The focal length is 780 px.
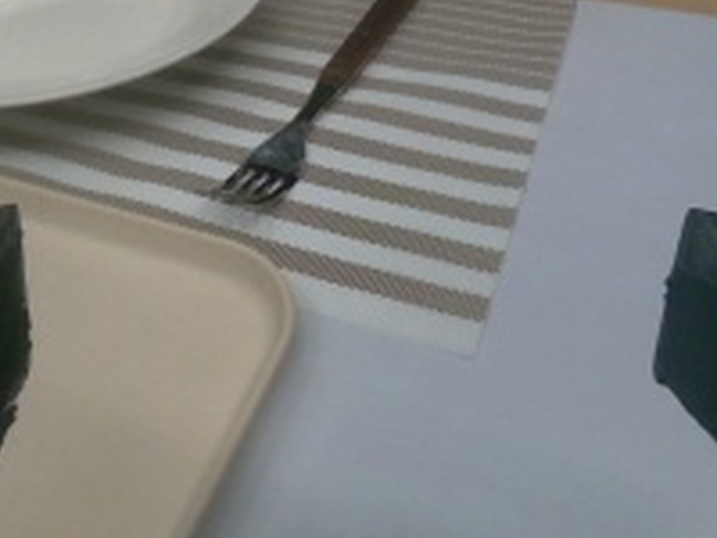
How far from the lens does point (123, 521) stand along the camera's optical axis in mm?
203

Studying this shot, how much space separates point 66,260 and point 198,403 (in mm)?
78

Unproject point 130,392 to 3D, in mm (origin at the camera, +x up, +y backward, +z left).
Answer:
(-37, -230, 68)

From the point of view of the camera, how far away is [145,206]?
0.945 ft

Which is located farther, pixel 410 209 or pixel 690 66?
pixel 690 66

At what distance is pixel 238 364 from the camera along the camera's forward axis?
0.781 ft

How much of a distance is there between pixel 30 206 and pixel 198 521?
0.142 m

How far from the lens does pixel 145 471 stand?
0.697 ft

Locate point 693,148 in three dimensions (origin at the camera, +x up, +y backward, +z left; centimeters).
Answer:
(4.8, -31.8, -12.9)

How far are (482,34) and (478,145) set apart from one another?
0.292ft

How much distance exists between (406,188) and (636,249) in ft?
0.269

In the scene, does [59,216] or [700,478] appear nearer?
[700,478]

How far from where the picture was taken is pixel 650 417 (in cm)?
23.4

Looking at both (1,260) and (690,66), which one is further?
(690,66)

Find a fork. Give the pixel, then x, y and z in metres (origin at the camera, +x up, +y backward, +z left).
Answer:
(320, 95), at (0.076, -0.334, 0.017)

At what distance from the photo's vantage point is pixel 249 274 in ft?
0.833

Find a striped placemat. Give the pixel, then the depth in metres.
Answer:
(439,173), 0.305 metres

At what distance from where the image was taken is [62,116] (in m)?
0.326

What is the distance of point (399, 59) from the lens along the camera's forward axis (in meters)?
0.362
